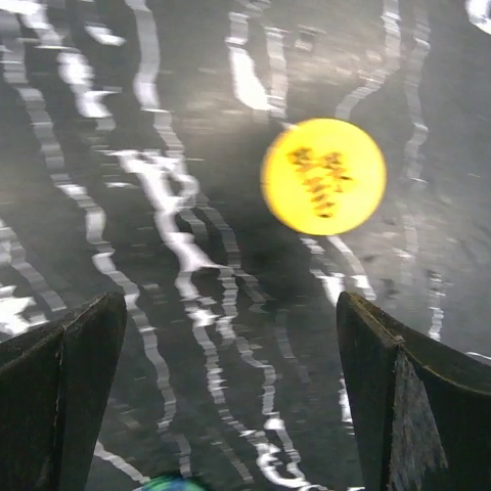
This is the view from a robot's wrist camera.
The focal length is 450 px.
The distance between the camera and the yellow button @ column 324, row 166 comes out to 19.1 cm.
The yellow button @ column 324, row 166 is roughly 5.3 cm across.
